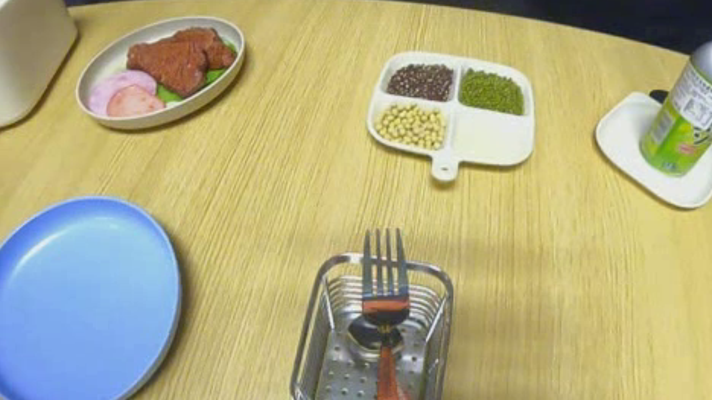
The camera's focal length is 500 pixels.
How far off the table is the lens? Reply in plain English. It's 12.7in up.
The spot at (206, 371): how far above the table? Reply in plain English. It's 0.0in up.
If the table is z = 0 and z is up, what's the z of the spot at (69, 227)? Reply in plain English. Its height is 0.6in.
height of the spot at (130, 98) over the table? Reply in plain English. Its height is 0.7in.
